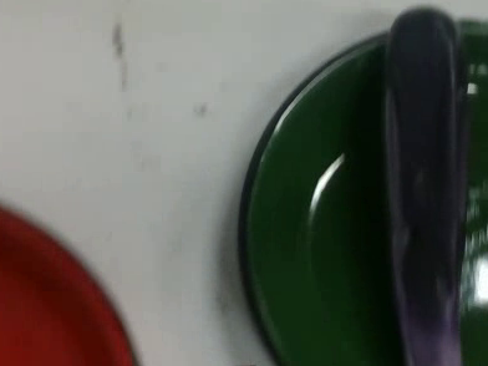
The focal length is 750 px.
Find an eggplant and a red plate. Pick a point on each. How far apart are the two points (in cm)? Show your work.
Eggplant: pixel (426, 202), depth ~ 33.6 cm
Red plate: pixel (3, 364), depth ~ 34.8 cm
Gap in the image plane ~ 20.6 cm
Depth gap = 34.8 - 33.6 = 1.2 cm
Total distance = sqrt(gap in the image plane**2 + depth gap**2) = sqrt(20.6**2 + 1.2**2) = 20.6 cm
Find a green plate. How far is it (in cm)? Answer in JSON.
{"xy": [314, 264], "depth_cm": 36.7}
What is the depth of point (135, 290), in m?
0.363
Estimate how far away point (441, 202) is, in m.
0.334
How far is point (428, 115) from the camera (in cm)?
33.8
